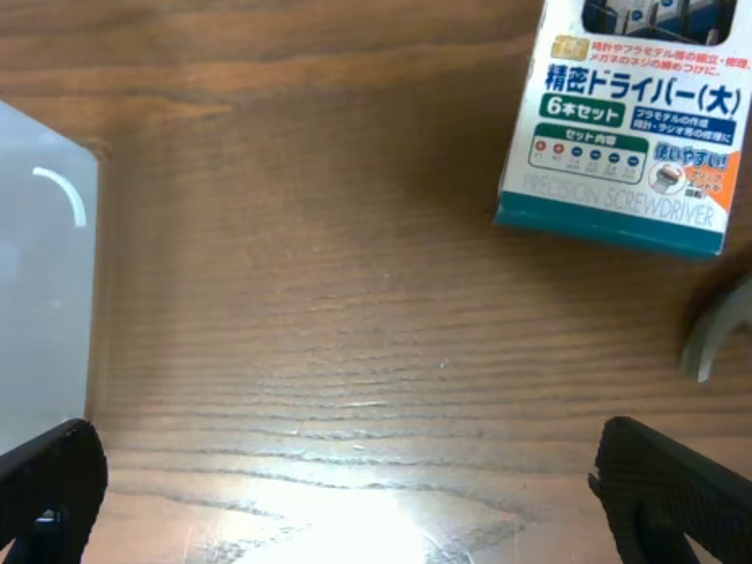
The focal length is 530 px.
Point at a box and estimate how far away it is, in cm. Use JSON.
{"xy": [621, 174], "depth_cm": 18.4}
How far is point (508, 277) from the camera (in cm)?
21.1
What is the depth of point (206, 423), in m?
0.23
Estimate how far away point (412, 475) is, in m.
0.21
